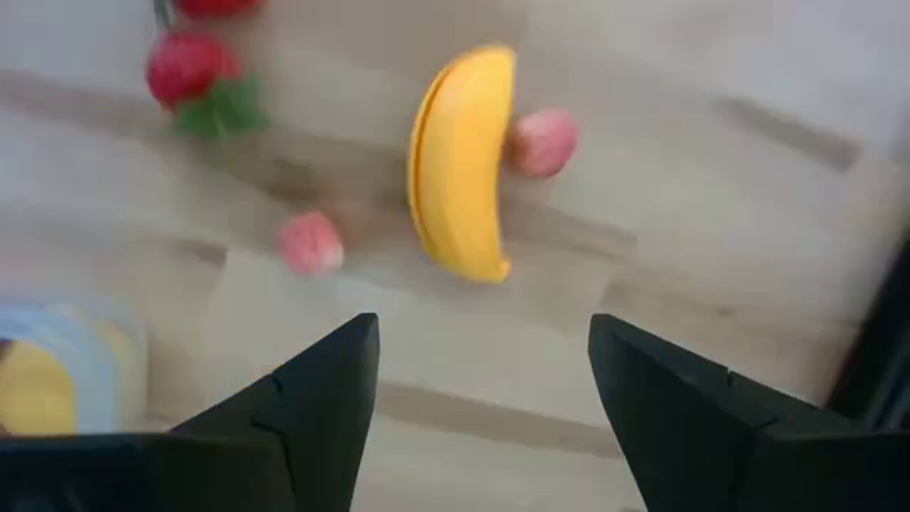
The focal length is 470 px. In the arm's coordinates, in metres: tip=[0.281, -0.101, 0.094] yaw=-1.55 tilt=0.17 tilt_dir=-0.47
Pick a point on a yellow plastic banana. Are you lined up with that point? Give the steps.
Yellow plastic banana: pixel (462, 162)
Going straight down, the gripper lands at: (464, 261)
Offset right in the picture ≈ -0.001 m
Offset up in the picture ≈ 0.039 m
Picture right, in the arm's axes = (cos(yaw), sin(yaw)) = (cos(-1.55), sin(-1.55)) = (0.021, -1.000)
Picture up, in the arm's axes = (-sin(yaw), cos(yaw)) = (1.000, 0.021)
Move = offset right * picture right + offset up * picture up = -0.001 * (0.021, -1.000) + 0.039 * (1.000, 0.021) = (0.039, 0.002) m
New position = tip + move = (0.281, -0.101) + (0.039, 0.002) = (0.320, -0.099) m
Length of the move = sqrt(0.039^2 + 0.002^2) = 0.039 m
Lined up (within 0.02 m)? 0.039 >= 0.02, so no
